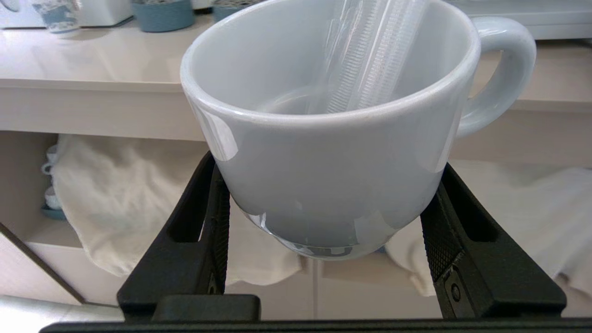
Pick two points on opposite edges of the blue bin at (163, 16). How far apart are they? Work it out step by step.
Actual size ≈ 10.9 cm
Opposite edges: (136, 18), (193, 14)
Size in pixels = √((193 - 136)² + (18 - 14)²) = 57 px
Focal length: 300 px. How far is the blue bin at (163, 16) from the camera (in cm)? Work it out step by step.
Depth = focal length × actual size / size in pixels = 300 × 10.9 / 57 = 57.4 cm
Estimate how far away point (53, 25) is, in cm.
58.4
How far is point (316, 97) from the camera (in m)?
0.132
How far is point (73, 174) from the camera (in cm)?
79.9
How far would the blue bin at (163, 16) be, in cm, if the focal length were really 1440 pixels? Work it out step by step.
Depth = focal length × actual size / size in pixels = 1440 × 10.9 / 57 = 275.4 cm
